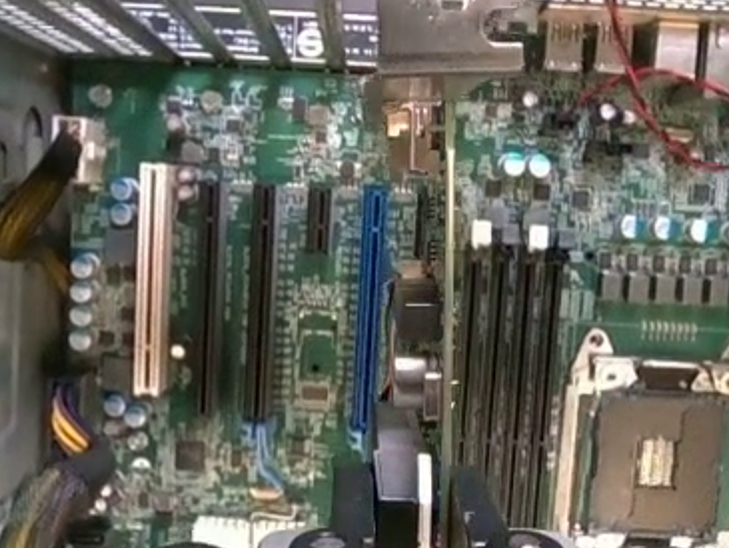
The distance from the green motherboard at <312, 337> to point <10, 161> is 12.4cm.
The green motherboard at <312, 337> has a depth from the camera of 30.2cm.
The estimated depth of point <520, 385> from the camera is 30.1cm.
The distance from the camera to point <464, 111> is 29.7cm.
